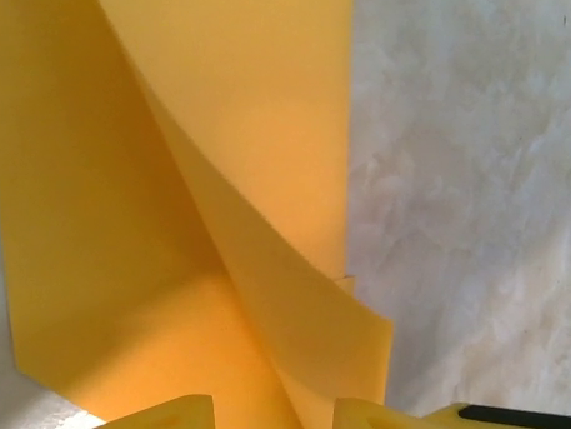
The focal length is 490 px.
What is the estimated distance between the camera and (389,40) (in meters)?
0.16

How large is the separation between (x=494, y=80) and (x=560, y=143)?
8.4cm

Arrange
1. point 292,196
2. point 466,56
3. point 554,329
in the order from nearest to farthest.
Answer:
point 292,196, point 466,56, point 554,329

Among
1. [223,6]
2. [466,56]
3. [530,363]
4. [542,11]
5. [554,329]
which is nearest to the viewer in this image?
[223,6]

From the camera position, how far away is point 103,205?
3.93 inches

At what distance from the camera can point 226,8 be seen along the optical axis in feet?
0.38

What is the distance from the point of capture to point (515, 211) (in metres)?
0.24

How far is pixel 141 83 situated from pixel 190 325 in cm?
5.6

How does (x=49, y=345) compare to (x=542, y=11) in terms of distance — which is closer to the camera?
(x=49, y=345)

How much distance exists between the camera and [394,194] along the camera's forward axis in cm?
16.8

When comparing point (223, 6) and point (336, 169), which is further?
point (336, 169)

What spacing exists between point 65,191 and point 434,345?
157mm

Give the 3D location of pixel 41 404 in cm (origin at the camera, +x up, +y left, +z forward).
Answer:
(-3.8, 4.9, 9.5)

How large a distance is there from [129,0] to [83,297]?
2.39 inches

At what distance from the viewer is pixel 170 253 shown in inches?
4.39

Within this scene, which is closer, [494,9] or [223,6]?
[223,6]

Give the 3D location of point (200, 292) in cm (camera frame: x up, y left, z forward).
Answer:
(-1.9, 2.1, 11.8)

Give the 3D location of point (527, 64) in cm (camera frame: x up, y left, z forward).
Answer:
(6.8, -11.0, 22.8)

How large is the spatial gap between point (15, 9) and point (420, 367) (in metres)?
0.17

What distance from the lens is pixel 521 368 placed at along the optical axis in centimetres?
26.4

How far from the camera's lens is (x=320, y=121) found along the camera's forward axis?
0.14 m

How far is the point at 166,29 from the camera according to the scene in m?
0.11
